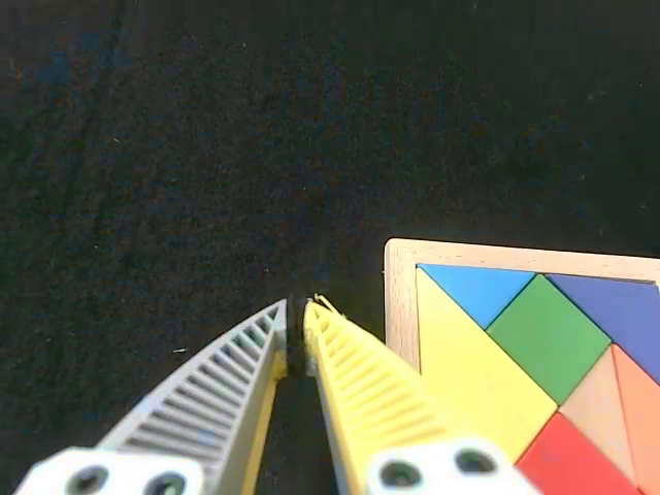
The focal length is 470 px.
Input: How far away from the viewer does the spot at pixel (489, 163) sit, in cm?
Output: about 21.7cm
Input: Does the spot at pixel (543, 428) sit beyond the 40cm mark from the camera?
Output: no
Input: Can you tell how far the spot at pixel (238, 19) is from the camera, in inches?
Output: about 9.1in
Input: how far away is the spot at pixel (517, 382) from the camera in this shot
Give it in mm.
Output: about 176mm
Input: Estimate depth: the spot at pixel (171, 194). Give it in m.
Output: about 0.191m
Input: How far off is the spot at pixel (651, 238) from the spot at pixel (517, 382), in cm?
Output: about 10.0cm
